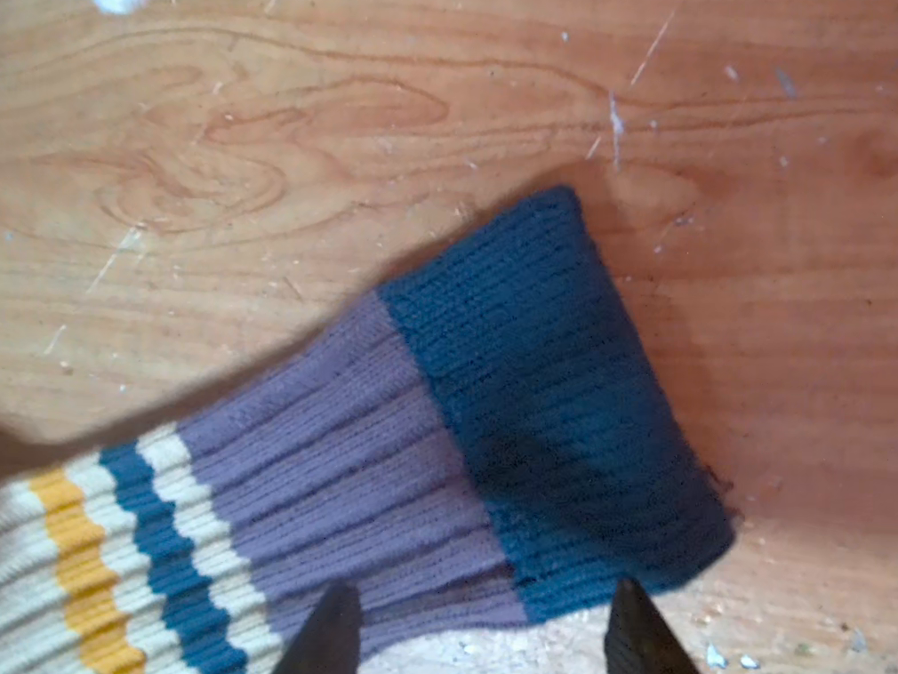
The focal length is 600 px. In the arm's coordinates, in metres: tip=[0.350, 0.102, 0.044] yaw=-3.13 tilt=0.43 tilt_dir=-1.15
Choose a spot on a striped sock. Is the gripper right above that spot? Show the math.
Striped sock: at (459, 462)
Where the gripper would land: (513, 536)
Gap right in the image ~ -0.011 m
Gap up in the image ~ 0.013 m
Image right, in the arm's axes = (cos(yaw), sin(yaw)) = (cos(-3.13), sin(-3.13)) = (-1.000, -0.012)
Image up, in the arm's axes = (-sin(yaw), cos(yaw)) = (0.012, -1.000)
Move = gap right * image right + gap up * image up = -0.011 * (-1.000, -0.012) + 0.013 * (0.012, -1.000) = (0.011, -0.013) m
New position = tip + move = (0.350, 0.102) + (0.011, -0.013) = (0.361, 0.089) m
Distance to move = sqrt(0.011**2 + (-0.013)**2) = 0.017 m
Lined up (within 0.02 m)? 0.017 < 0.02, so yes
